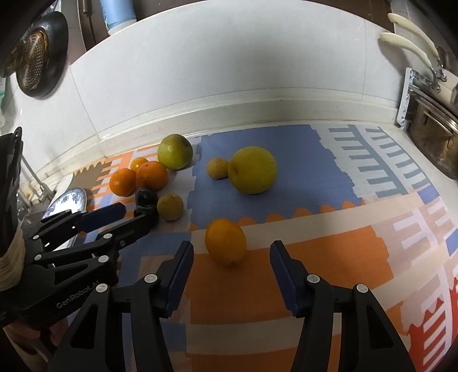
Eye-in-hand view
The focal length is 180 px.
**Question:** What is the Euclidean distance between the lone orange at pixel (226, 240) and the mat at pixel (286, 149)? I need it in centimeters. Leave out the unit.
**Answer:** 17

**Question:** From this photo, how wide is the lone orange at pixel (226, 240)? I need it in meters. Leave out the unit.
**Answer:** 0.03

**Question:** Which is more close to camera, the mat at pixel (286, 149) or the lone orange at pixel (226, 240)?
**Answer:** lone orange

